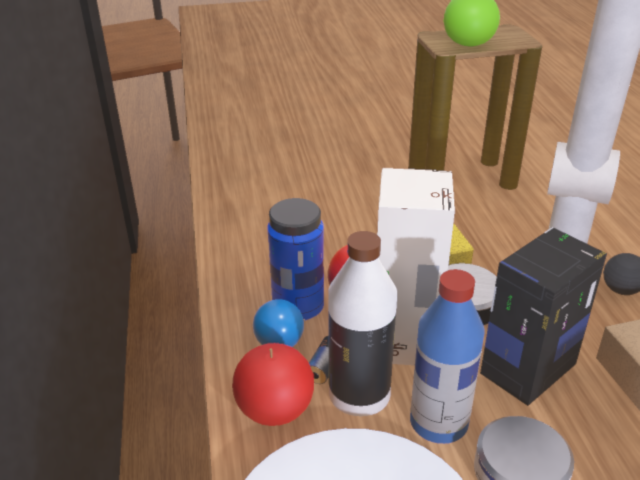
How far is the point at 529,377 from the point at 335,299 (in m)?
0.218

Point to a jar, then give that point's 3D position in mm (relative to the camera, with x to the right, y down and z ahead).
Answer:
(297,254), at (-24, 16, 768)

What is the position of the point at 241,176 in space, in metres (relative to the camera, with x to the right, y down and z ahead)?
(-0.122, -0.099, 1.106)

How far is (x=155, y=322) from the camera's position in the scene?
72.96 inches

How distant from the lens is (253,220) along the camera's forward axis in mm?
1006

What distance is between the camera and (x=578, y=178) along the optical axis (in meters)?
0.787

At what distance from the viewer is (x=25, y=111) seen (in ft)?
3.412

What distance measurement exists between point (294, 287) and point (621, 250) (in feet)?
1.485

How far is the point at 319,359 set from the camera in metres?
0.745

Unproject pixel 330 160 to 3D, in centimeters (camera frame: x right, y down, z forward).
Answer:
(1.7, -12.8, 114.5)

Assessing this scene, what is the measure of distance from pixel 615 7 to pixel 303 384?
1.491 feet

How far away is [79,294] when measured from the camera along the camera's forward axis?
1276 millimetres

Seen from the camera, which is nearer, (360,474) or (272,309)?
(360,474)

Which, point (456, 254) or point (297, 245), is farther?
point (456, 254)

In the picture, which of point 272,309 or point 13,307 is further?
point 13,307

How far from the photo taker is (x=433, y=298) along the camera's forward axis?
71.4cm

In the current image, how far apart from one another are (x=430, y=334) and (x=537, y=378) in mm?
156

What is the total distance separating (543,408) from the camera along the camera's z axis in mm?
722
